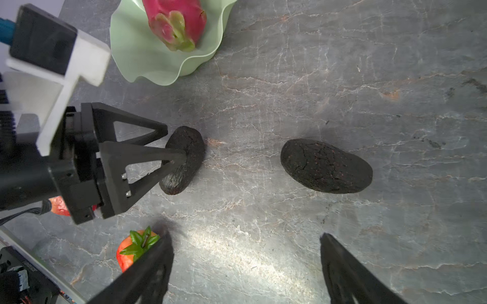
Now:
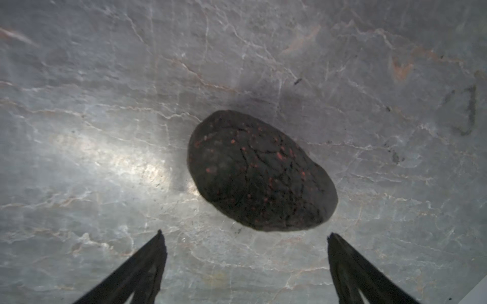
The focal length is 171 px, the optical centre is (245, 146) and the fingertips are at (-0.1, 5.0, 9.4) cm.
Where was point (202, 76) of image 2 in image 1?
[281, 135]
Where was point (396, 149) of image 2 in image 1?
[429, 138]
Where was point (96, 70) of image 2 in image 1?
[243, 145]
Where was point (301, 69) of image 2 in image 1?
[327, 117]
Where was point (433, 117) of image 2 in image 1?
[448, 108]
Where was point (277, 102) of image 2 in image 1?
[320, 135]
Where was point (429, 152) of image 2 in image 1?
[470, 131]
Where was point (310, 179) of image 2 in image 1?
[344, 164]
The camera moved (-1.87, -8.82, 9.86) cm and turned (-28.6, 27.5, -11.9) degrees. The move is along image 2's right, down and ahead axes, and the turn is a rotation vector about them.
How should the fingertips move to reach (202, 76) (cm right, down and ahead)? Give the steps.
Same point in image 1: (281, 135)
Lens distortion: small
Corrected for the turn = (281, 135) rotated by (28.6, -27.5, 11.9) degrees = (207, 36)
Shift in y = 36 - 76 = -40 px
Pixels from centre = 36 - 146 = -110 px
Depth = (focal length · move down - pixels from centre · move ahead) / shift = (171 · (-8.82) - (-110) · 9.86) / (-40) = (-1508.22 - (-1084.6)) / (-40) = -423.62 / (-40) = 10.6 cm
Right of the camera ≈ -2.6 cm
Down from the camera ≈ -4.1 cm
From the fingertips = (right, down, depth) - fingertips = (-2.6, -4.1, 10.6) - (-0.1, 5.0, 9.4) = (-2.5, -9.1, 1.2) cm
Would closing now pinch that exact spot? no
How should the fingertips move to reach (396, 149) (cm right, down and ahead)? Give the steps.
Same point in image 1: (429, 138)
Lens distortion: small
Corrected for the turn = (429, 138) rotated by (28.6, -27.5, 11.9) degrees = (320, 84)
Shift in x = 320 - 396 = -76 px
Pixels from centre = 320 - 245 = 75 px
Depth = (focal length · move right - pixels from centre · move ahead) / shift = (171 · (-1.87) - 75 · 9.86) / (-76) = (-319.77 - 739.5) / (-76) = -1059.27 / (-76) = 13.9 cm
Right of the camera = (x - centre x) · depth / focal length = (396 - 245) · 13.9 / 171 = 12.3 cm
Down from the camera = (y - centre y) · depth / focal length = (149 - 146) · 13.9 / 171 = 0.2 cm
From the fingertips = (right, down, depth) - fingertips = (12.3, 0.2, 13.9) - (-0.1, 5.0, 9.4) = (12.4, -4.8, 4.5) cm
Would closing now pinch that exact spot? no
